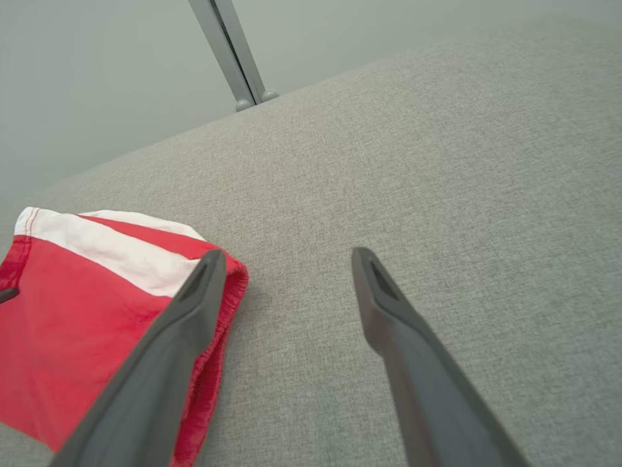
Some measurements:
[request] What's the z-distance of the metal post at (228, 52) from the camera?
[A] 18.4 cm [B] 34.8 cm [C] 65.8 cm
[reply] [C] 65.8 cm
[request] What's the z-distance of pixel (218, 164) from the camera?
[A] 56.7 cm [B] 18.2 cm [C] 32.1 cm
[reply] [C] 32.1 cm
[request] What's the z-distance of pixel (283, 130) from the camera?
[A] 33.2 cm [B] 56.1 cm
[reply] [A] 33.2 cm
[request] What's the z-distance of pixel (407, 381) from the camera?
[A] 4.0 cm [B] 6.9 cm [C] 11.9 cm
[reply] [B] 6.9 cm
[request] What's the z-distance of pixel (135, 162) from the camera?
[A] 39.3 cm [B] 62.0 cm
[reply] [A] 39.3 cm
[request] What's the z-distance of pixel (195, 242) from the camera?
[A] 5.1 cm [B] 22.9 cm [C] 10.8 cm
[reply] [B] 22.9 cm
